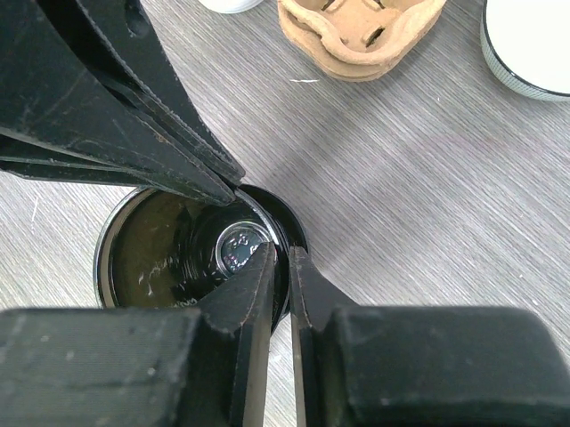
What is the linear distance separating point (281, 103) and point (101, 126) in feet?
0.797

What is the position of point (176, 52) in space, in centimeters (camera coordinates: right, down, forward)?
(-10.4, -15.2, 32.9)

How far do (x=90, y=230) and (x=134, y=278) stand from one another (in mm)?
192

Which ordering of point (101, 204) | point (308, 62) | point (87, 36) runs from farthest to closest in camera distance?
1. point (101, 204)
2. point (308, 62)
3. point (87, 36)

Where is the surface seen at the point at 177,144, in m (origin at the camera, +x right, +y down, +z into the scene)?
(-0.035, -0.022, 0.113)

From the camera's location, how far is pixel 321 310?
0.080 m

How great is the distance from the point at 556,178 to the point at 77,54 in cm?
31.5

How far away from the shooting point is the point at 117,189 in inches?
13.05

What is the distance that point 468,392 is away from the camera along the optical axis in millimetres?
30

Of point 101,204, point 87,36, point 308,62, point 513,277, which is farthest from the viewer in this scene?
point 101,204

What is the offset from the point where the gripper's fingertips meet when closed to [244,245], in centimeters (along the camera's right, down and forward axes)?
(-2.5, 0.4, 7.9)

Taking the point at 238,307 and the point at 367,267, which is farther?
the point at 367,267

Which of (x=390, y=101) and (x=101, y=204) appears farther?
(x=101, y=204)

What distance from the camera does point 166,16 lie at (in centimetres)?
33.3

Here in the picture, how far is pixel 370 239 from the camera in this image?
0.940ft

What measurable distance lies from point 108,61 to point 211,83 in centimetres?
25.5

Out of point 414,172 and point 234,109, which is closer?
point 414,172

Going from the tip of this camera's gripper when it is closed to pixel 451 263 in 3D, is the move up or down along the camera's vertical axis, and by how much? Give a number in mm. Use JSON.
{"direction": "down", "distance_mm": 22}

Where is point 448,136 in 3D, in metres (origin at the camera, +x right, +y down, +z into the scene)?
(0.131, -0.062, 0.280)

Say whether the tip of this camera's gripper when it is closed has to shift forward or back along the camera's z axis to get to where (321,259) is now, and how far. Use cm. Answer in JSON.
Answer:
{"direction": "forward", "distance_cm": 14.3}

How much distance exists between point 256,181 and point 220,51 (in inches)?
5.04

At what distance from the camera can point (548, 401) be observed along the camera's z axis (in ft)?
0.096

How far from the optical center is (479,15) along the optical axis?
28.1cm

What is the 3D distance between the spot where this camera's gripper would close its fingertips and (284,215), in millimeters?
44

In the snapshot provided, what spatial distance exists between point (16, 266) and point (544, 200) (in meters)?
0.481

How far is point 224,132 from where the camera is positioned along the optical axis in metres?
0.315

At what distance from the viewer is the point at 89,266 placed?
1.088 feet
